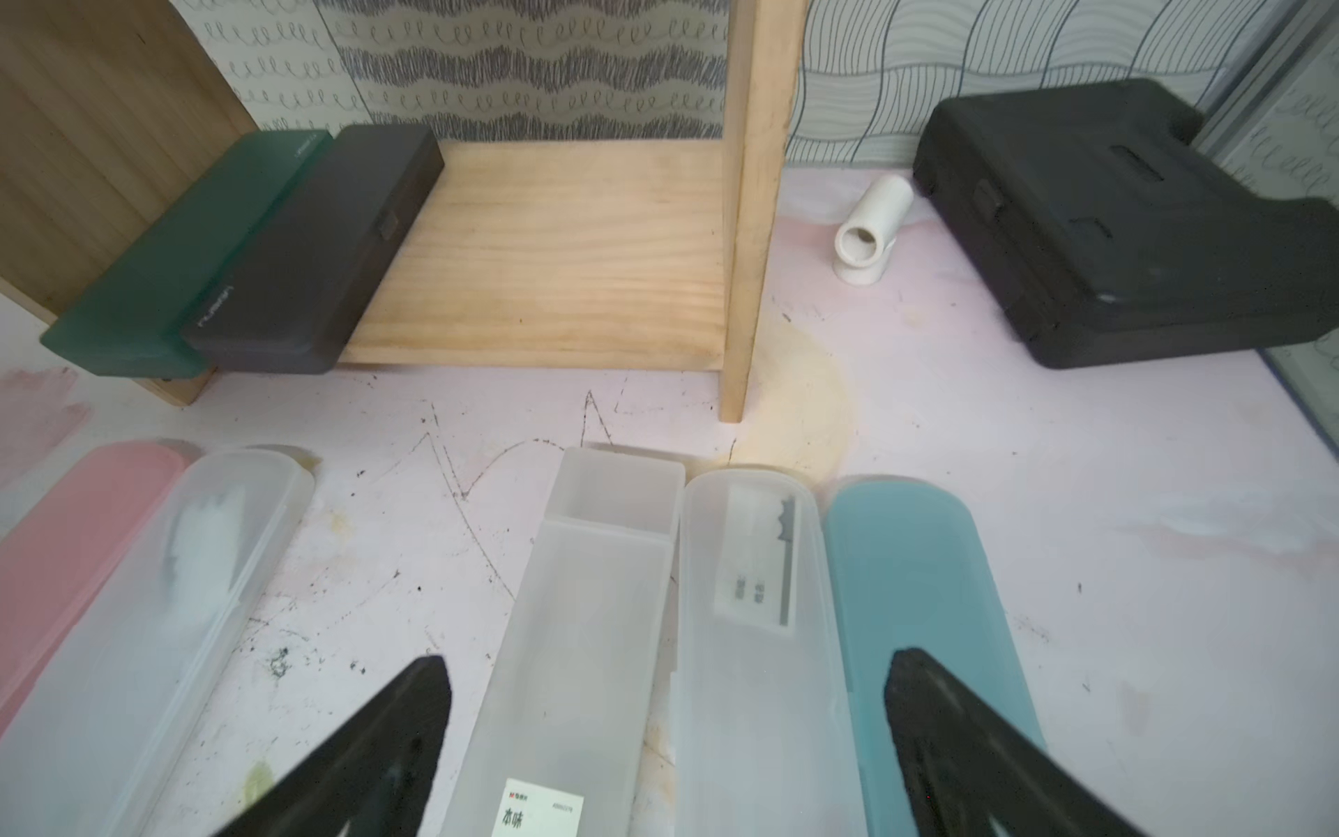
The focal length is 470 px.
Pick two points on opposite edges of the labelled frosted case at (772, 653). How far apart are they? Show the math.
True size ≈ 7.4 cm
Opposite edges: (678, 655), (839, 652)
Size in the image = √((839 - 678)² + (655 - 652)²) = 161 px
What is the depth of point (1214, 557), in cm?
24.7
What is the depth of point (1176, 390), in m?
0.302
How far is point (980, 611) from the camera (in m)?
0.223
